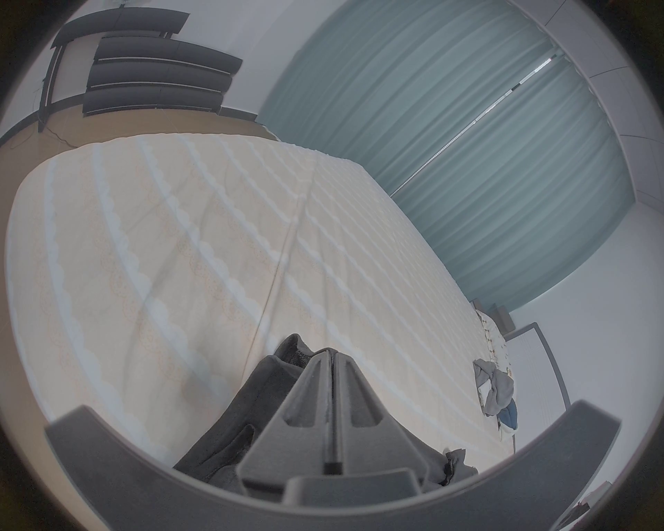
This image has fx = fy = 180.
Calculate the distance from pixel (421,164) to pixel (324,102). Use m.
1.077 m
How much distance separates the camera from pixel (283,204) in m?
0.322 m
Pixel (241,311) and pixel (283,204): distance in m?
0.222 m
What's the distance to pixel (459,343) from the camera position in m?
0.554 m
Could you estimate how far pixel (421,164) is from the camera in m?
1.213 m
